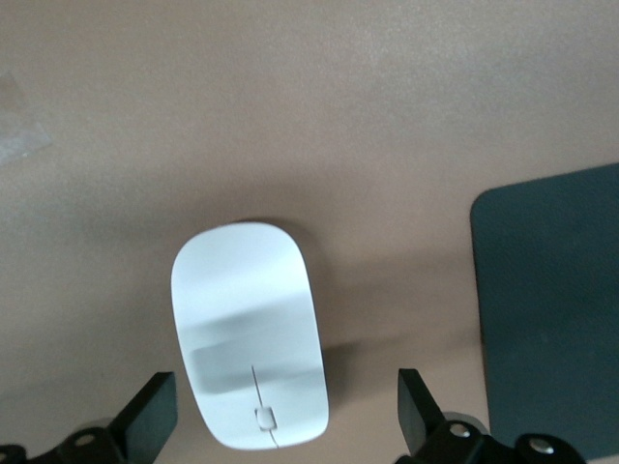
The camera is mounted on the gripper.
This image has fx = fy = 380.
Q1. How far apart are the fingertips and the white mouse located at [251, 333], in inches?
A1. 1

